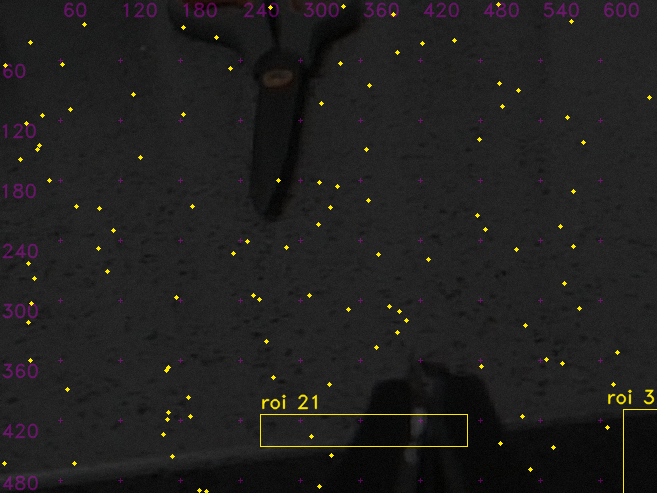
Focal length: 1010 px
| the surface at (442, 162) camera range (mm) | 324 |
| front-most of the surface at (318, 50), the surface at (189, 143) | surface at (189, 143) |
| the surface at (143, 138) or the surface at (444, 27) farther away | surface at (444, 27) |
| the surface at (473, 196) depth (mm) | 306 |
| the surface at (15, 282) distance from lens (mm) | 295 |
